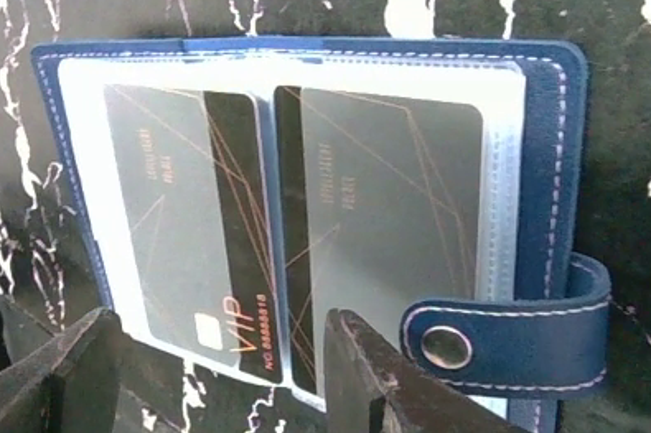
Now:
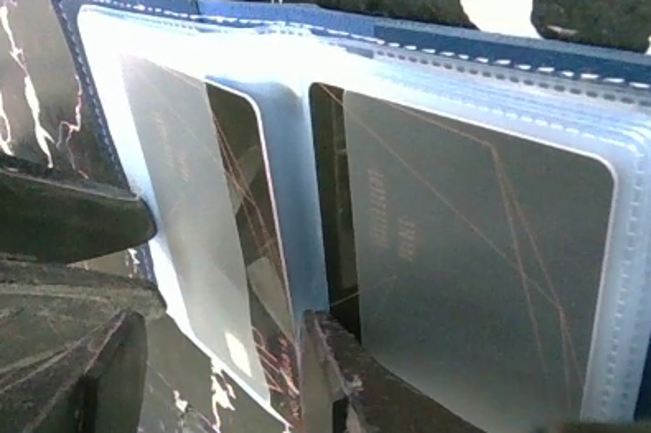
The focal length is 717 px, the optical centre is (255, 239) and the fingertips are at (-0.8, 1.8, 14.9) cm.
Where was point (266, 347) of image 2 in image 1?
[239, 310]
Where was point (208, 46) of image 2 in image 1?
[201, 72]
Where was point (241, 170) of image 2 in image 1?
[233, 156]
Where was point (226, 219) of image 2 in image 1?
[210, 204]
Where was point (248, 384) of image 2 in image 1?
[217, 361]
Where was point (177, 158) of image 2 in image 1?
[159, 164]
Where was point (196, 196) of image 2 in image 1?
[178, 192]
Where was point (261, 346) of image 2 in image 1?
[234, 312]
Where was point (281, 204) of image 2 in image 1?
[259, 184]
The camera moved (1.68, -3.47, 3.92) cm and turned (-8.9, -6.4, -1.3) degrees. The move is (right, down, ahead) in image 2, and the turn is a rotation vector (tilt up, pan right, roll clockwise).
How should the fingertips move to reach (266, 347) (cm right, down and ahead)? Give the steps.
Same point in image 1: (239, 310)
Lens distortion: small
With the camera's turn undone = (239, 310) rotated by (8.9, 6.4, 1.3) degrees = (319, 199)
Disparity in y = 199 − 347 = -148 px
Pixels from centre = 199 − 239 = -40 px
Depth = (focal length × move down − pixels from centre × move ahead) ÷ disparity = (717 × (-3.47) − (-40) × 3.92) ÷ (-148) = (-2487.99 − (-156.8)) ÷ (-148) = -2331.19 ÷ (-148) = 15.8 cm
Right of the camera = (x − centre x) × depth ÷ focal length = (266 − 255) × 15.8 ÷ 717 = 0.2 cm
Down from the camera = (y − centre y) × depth ÷ focal length = (347 − 239) × 15.8 ÷ 717 = 2.4 cm
Offset = (right, down, depth) − fingertips = (0.2, 2.4, 15.8) − (-0.8, 1.8, 14.9) = (1.0, 0.6, 0.9) cm
Is that point where the fingertips would close? yes
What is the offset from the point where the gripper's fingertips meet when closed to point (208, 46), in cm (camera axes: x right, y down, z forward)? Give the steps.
Same point in image 1: (201, 72)
Lens distortion: small
With the camera's turn undone = (201, 72) rotated by (8.9, 6.4, 1.3) degrees = (286, -51)
Disparity in y = -51 − 46 = -97 px
Pixels from centre = -51 − 239 = -290 px
Depth = (focal length × move down − pixels from centre × move ahead) ÷ disparity = (717 × (-3.47) − (-290) × 3.92) ÷ (-97) = (-2487.99 − (-1136.8)) ÷ (-97) = -1351.19 ÷ (-97) = 13.9 cm
Right of the camera = (x − centre x) × depth ÷ focal length = (208 − 255) × 13.9 ÷ 717 = -0.9 cm
Down from the camera = (y − centre y) × depth ÷ focal length = (46 − 239) × 13.9 ÷ 717 = -3.7 cm
Offset = (right, down, depth) − fingertips = (-0.9, -3.7, 13.9) − (-0.8, 1.8, 14.9) = (-0.1, -5.5, -1.0) cm
Is that point where the fingertips would close? no
